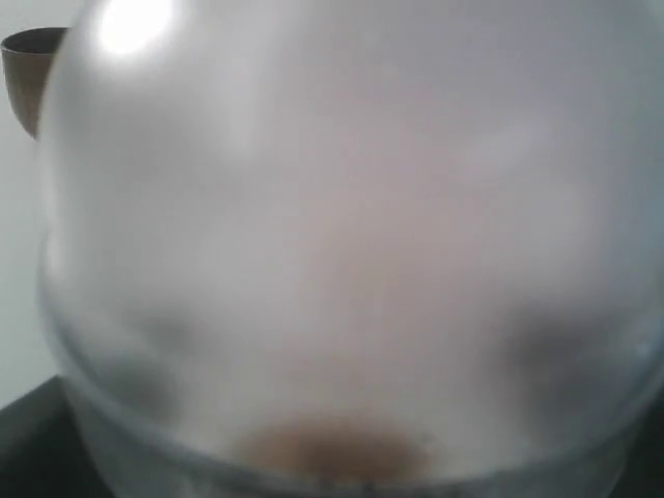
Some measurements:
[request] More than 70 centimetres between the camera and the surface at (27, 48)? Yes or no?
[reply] No
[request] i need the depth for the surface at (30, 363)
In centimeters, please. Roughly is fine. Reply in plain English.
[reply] The estimated depth of the surface at (30, 363) from the camera is 25 centimetres.
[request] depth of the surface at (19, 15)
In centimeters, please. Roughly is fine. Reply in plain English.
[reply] The surface at (19, 15) has a depth from the camera of 70 centimetres.
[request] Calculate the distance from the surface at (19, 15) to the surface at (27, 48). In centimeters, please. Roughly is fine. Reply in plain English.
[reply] The segment joining the surface at (19, 15) and the surface at (27, 48) has a length of 39 centimetres.
